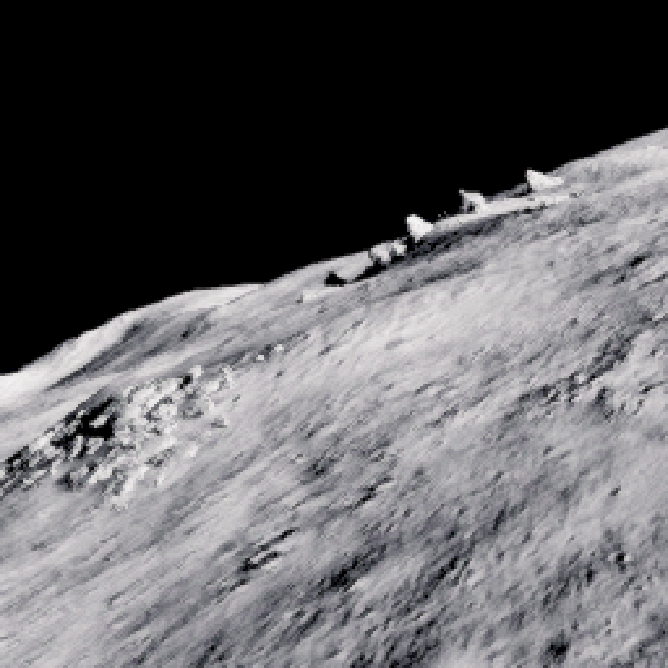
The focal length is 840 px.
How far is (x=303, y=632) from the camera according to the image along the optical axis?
662 inches

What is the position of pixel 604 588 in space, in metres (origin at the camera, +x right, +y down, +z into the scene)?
(4.29, 4.35, 15.51)

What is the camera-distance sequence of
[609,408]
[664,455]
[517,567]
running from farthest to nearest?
[609,408], [664,455], [517,567]

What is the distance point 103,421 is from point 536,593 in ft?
81.5

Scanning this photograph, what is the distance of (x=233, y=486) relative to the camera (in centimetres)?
2611

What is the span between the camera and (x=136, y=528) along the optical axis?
25762 millimetres

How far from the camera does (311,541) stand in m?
20.9

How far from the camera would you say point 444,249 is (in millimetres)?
66048

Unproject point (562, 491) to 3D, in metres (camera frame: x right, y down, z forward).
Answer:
(4.54, 3.43, 19.37)

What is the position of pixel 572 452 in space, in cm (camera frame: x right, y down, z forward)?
(515, 281, 2106)

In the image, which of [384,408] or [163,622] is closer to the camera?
[163,622]

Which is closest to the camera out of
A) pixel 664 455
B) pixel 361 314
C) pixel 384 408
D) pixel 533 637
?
pixel 533 637

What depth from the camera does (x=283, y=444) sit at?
28.1 metres

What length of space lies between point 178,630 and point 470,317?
19402mm

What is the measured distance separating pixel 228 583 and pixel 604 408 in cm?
1030

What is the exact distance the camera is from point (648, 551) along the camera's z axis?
16203mm

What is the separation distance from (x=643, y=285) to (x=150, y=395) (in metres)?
19.5

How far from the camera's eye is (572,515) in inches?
719

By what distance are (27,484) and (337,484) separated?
17.2 m

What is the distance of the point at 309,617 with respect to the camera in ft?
56.9

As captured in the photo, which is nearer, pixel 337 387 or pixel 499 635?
pixel 499 635

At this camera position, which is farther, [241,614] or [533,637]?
[241,614]

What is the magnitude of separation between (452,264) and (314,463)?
28.9 m
